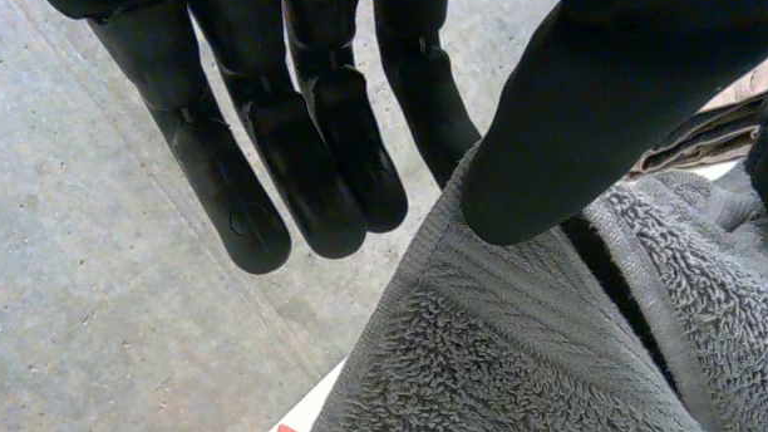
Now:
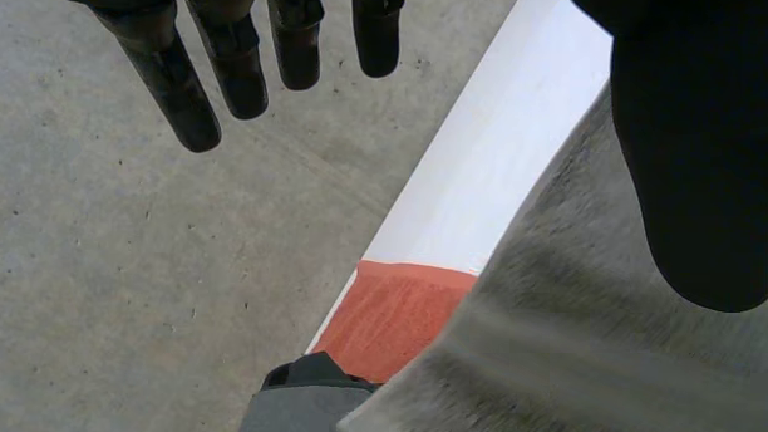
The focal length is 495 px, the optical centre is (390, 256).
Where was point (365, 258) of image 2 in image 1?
[284, 420]
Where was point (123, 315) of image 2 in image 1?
[10, 419]
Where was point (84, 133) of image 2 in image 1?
[58, 225]
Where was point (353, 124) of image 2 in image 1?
[315, 289]
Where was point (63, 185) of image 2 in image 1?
[12, 267]
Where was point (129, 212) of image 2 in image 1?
[68, 313]
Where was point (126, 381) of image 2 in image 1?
out of view
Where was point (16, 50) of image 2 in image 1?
[29, 134]
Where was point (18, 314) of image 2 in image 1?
out of view
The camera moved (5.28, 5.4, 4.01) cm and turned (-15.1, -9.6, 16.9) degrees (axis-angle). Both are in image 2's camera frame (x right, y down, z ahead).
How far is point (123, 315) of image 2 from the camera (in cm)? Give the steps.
In image 1: (10, 419)
Lens distortion: small
With the camera's turn undone = (10, 419) rotated by (15.1, 9.6, -16.9) degrees = (181, 351)
Disparity in x = 181 - 123 = 58 px
Pixels from centre = 181 - 390 = -209 px
Depth = (focal length · move right - pixels from centre · move ahead) / disparity = (495 · 5.28 - (-209) · 4.01) / 58 = (2613.6 - (-838.09)) / 58 = 3451.69 / 58 = 59.5 cm
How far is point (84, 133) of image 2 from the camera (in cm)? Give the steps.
In image 1: (58, 225)
Lens distortion: small
With the camera's turn undone = (58, 225) rotated by (15.1, 9.6, -16.9) degrees = (146, 182)
Disparity in x = 146 - 84 = 62 px
Pixels from centre = 146 - 390 = -244 px
Depth = (focal length · move right - pixels from centre · move ahead) / disparity = (495 · 5.28 - (-244) · 4.01) / 62 = (2613.6 - (-978.44)) / 62 = 3592.04 / 62 = 57.9 cm
